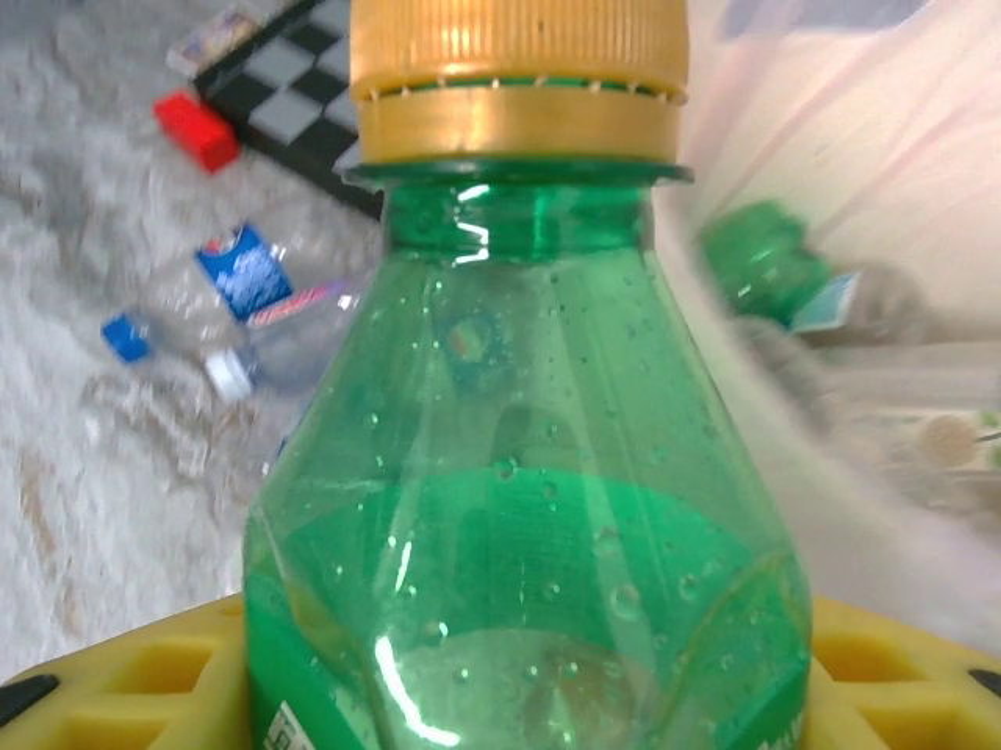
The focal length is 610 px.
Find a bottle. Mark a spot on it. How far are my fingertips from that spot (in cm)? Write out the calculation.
Where the fingertips would meet: at (509, 606), depth ≈ 9.3 cm
Bottle: at (767, 272), depth ≈ 31.6 cm
Forward = object depth − fingertip depth = 31.6 − 9.3 = 22.3 cm
Right of the fingertips ≈ 13.6 cm
Down from the fingertips ≈ -8.9 cm
Total distance = √(forward² + right² + down²) = √(22.3² + 13.6² + (-8.9)²) = 27.6 cm
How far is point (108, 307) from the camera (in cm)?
42.4
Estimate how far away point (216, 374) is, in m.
0.37
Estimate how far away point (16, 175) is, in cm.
46.1
